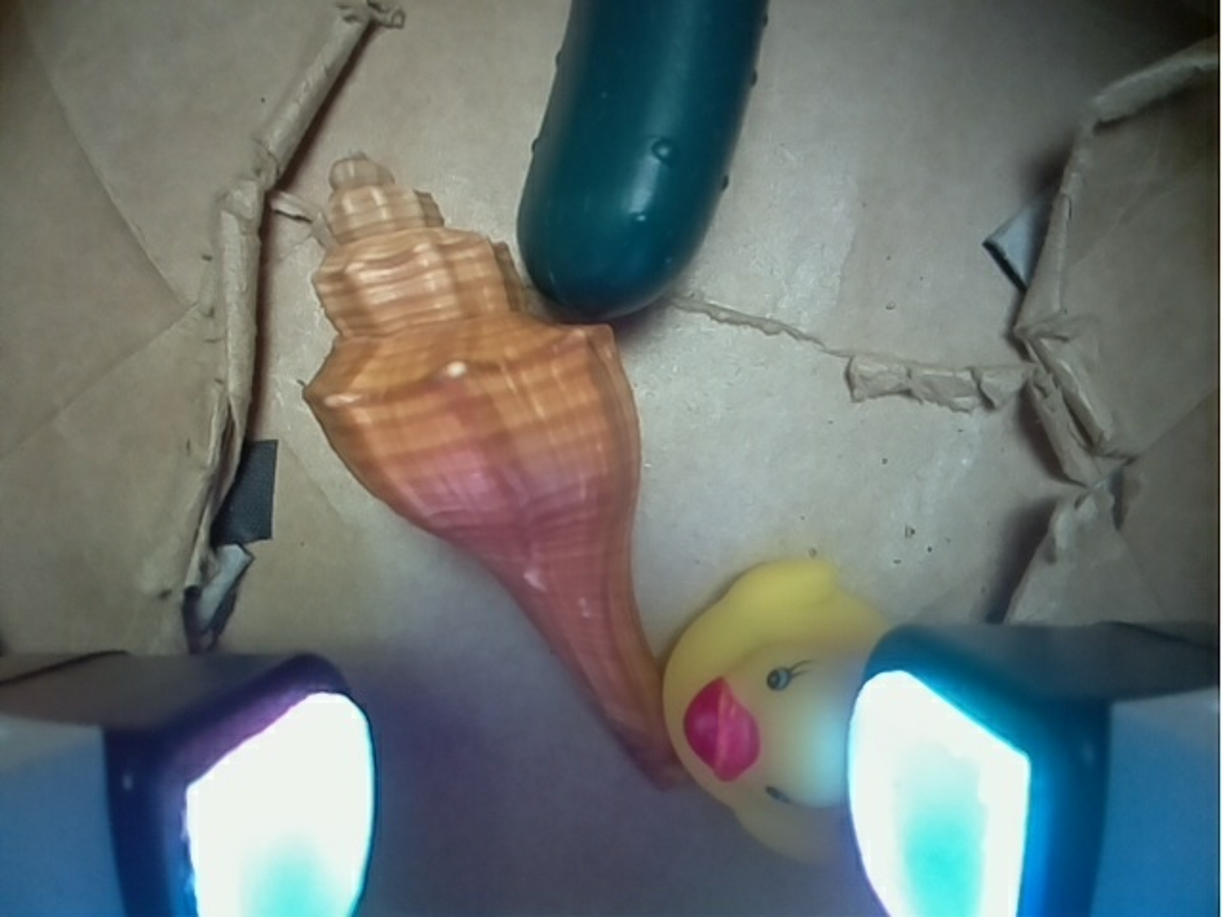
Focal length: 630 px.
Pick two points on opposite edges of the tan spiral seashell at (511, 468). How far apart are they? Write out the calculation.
Actual size ≈ 2.7 cm
Opposite edges: (441, 538), (619, 362)
Size in pixels = √((619 − 441)² + (538 − 362)²) = 250 px
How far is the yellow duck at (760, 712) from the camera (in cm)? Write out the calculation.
Actual size ≈ 3.2 cm
Opposite edges: (737, 815), (796, 560)
Size in pixels = √((796 − 737)² + (815 − 560)²) = 262 px
Distance = focal length × actual size / size in pixels = 630 × 3.2 / 262 = 7.7 cm
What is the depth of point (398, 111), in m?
0.084
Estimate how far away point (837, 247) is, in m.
0.085
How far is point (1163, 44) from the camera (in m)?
0.082
